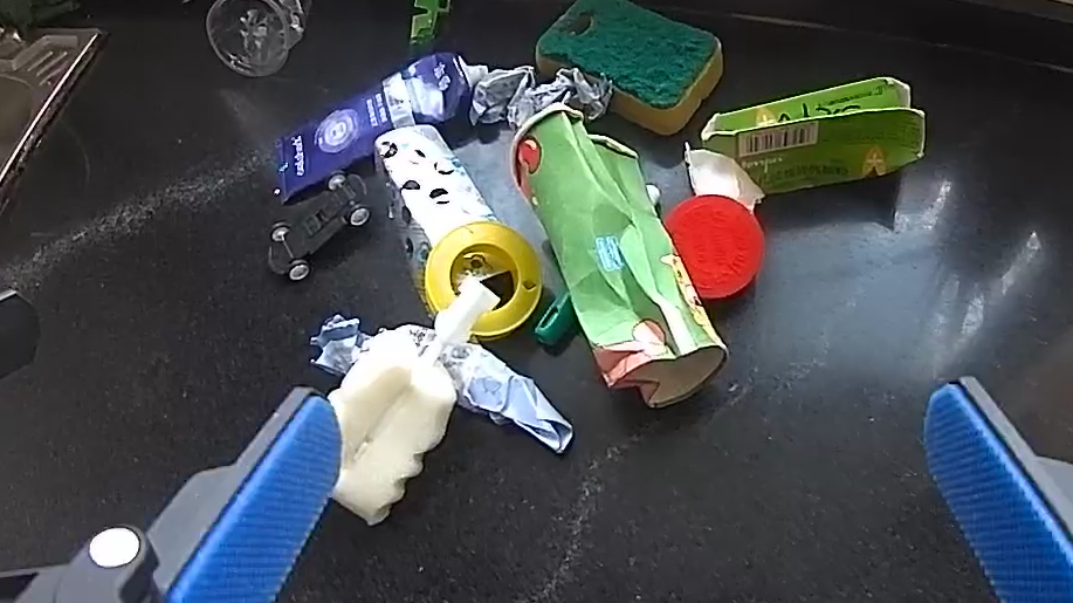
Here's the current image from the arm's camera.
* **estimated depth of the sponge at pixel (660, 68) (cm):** 39
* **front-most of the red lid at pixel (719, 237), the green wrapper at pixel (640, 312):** green wrapper
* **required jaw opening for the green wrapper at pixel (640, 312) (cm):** 5
